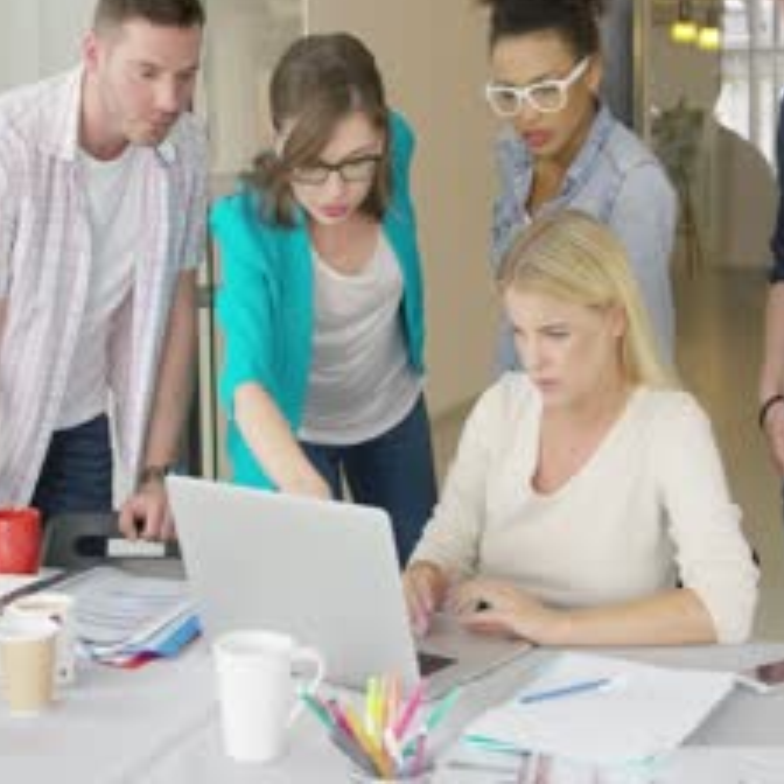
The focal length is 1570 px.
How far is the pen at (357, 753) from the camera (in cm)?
137.9
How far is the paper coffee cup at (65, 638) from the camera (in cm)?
167.0
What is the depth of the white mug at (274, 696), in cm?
146.1
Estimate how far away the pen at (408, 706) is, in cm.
139.8
